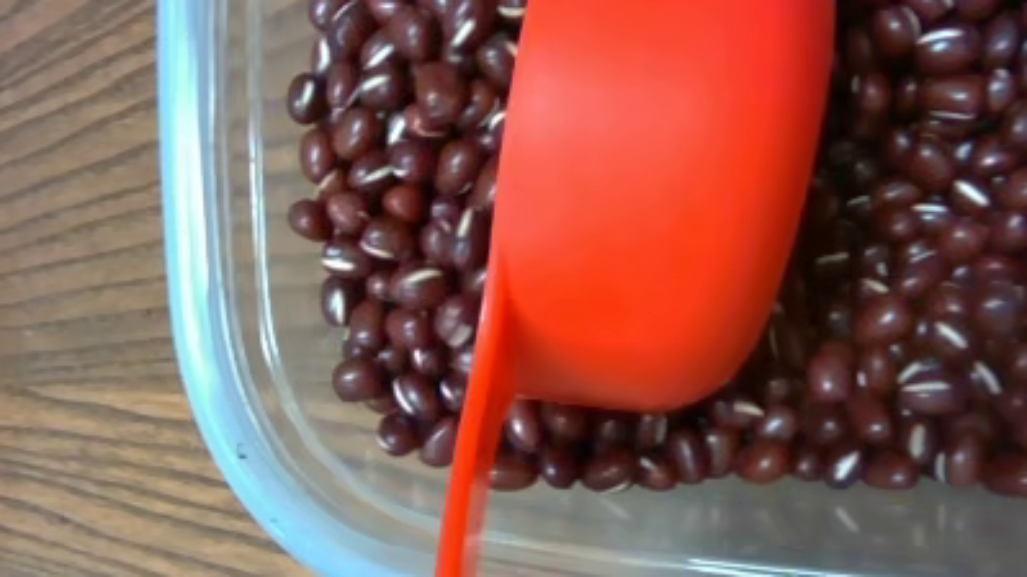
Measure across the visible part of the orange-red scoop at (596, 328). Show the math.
Actual size ≈ 3.1 cm
Endpoints: (484, 311), (749, 352)
Size in pixels = √((749 - 484)² + (352 - 311)²) = 268 px
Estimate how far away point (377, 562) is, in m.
0.10
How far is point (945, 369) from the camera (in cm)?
10.4
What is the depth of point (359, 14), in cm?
11.2
